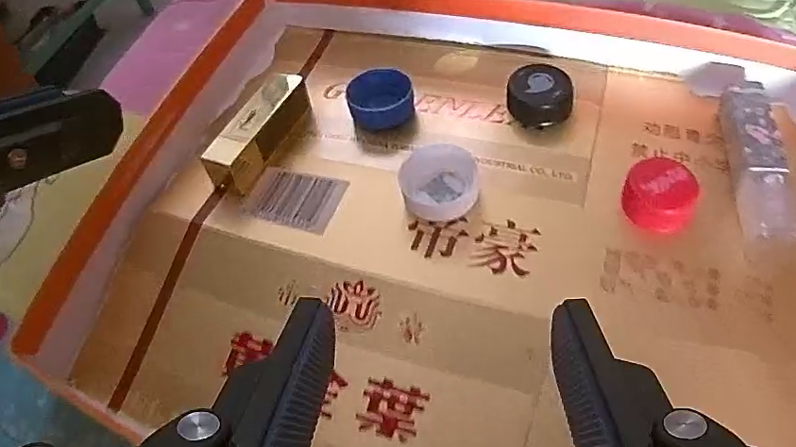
1. is the black cap over 0.01 metres wide
yes
2. Depth of the black cap from the viewer? Reply in plain English.
The camera is separated from the black cap by 0.248 metres.
